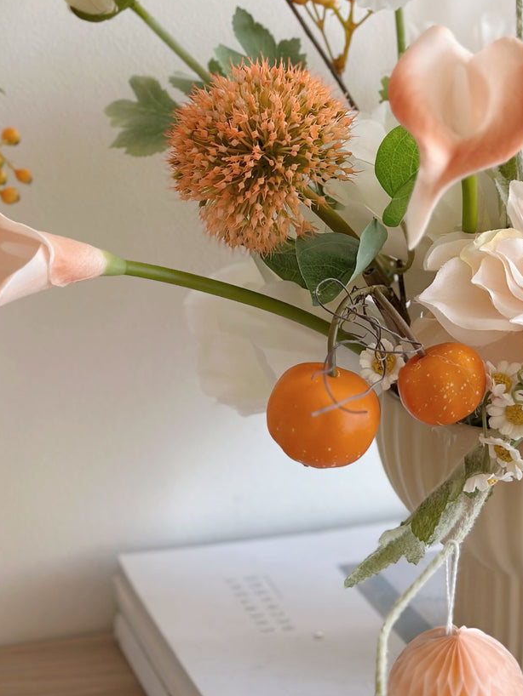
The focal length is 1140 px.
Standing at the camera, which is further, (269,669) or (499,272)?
(269,669)

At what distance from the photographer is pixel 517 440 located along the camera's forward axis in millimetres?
560

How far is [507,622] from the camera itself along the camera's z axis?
68 cm

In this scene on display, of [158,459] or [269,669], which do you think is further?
[158,459]

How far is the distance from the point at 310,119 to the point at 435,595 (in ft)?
1.33

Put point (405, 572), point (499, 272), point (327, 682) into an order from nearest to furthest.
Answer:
point (499, 272), point (327, 682), point (405, 572)

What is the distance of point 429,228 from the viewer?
0.59 m

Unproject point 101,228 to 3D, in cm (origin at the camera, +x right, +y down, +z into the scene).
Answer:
(-11, -8, 78)

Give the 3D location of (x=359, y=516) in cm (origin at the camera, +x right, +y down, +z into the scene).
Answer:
(8, 13, 91)

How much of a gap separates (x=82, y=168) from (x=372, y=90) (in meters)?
0.22

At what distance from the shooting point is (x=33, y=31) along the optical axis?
724 millimetres

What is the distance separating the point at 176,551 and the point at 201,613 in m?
0.09

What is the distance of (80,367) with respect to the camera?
0.80m

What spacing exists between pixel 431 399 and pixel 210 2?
1.21 feet

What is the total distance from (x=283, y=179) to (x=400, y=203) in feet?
0.21

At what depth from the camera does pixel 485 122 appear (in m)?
0.44

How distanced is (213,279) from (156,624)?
263mm

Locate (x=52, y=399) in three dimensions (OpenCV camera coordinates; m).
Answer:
(-0.15, 0.04, 0.80)

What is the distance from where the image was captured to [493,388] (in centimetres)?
54

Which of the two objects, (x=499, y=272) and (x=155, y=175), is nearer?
(x=499, y=272)

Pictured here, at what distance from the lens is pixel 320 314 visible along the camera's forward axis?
2.08 feet

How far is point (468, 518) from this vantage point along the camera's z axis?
0.52 m

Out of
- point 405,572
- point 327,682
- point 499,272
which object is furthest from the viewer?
point 405,572
